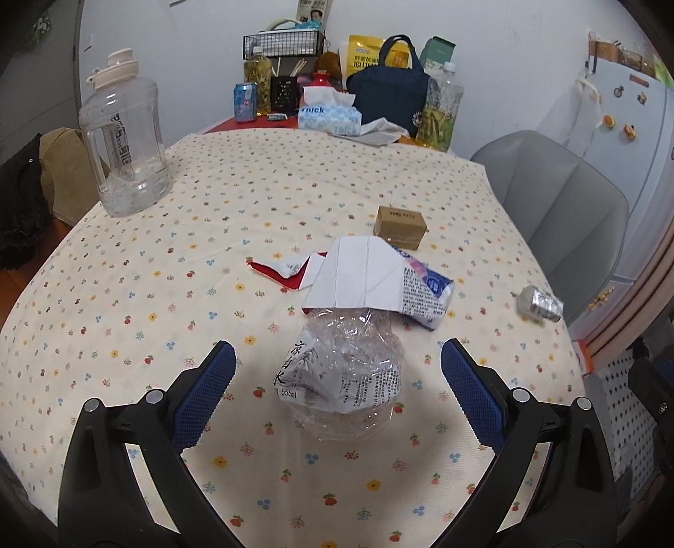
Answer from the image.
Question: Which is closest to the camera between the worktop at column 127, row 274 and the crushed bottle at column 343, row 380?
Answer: The crushed bottle.

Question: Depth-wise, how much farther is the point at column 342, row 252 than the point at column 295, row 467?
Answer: 4.9 centimeters.

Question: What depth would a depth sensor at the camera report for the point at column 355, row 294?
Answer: 15.1 centimeters.

